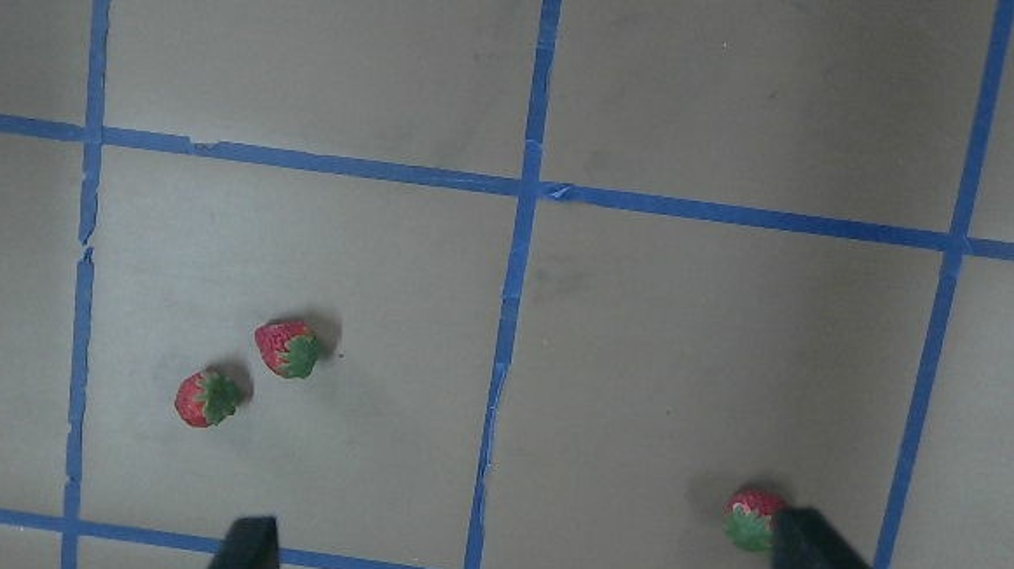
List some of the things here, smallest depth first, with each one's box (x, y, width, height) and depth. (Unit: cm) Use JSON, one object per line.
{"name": "red strawberry", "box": [255, 321, 66, 58], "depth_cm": 43.6}
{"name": "red strawberry", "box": [175, 370, 68, 58], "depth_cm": 44.4}
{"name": "red strawberry", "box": [724, 487, 63, 65], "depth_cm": 45.5}

